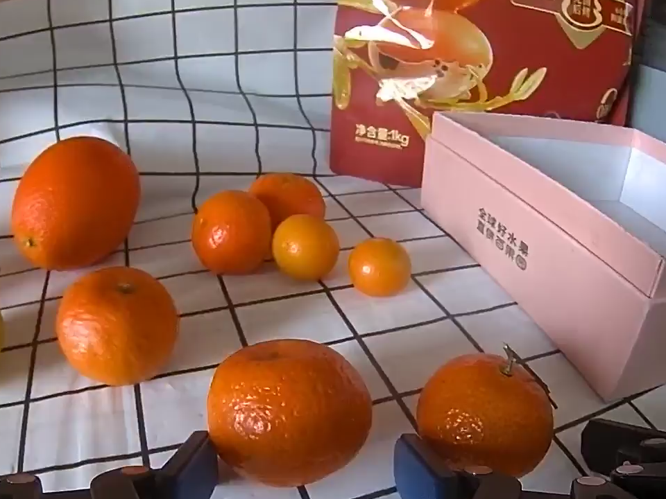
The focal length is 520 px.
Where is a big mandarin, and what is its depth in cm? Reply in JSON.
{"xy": [291, 412], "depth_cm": 13.6}
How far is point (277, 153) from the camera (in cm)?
36.7
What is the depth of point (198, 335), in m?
0.23
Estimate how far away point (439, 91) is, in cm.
32.5
